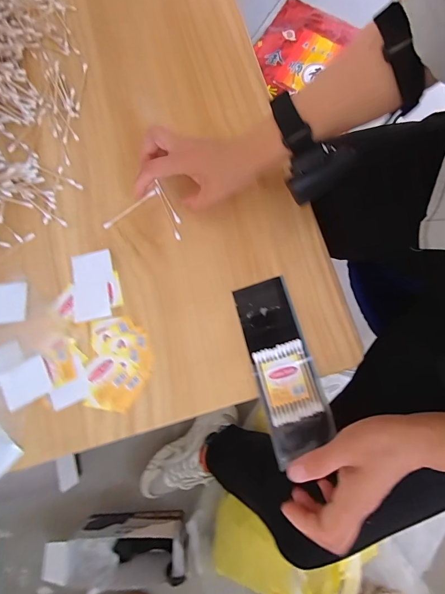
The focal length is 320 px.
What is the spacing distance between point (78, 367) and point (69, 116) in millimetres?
310

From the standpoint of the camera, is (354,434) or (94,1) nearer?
(354,434)

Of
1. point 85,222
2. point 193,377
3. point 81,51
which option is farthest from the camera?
point 81,51

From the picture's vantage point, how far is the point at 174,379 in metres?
0.347

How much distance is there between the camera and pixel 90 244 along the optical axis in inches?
14.92

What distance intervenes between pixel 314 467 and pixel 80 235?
33.4 cm

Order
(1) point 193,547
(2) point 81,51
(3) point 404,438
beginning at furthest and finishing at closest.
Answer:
(1) point 193,547 → (2) point 81,51 → (3) point 404,438

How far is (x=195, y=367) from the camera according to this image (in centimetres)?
34.9

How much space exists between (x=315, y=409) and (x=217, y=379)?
10.2cm

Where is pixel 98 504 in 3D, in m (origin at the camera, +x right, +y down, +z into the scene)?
(-0.292, 0.485, 0.878)

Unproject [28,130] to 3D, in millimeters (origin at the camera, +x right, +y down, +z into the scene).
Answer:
(-244, -216, 410)

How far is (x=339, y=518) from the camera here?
281 millimetres

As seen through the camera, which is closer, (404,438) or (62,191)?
(404,438)

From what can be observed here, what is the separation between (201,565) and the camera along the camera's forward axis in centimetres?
78.7

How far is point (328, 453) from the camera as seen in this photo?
0.934ft

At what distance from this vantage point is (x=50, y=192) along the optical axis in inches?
15.35

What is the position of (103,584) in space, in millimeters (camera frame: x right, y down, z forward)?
(-229, 557, 740)

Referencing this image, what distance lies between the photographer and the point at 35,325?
369mm

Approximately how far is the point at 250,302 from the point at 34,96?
1.270ft

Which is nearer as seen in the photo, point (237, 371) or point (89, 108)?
point (237, 371)

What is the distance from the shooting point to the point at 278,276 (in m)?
0.359

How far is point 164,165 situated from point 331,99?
173 millimetres

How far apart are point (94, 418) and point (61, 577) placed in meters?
0.618
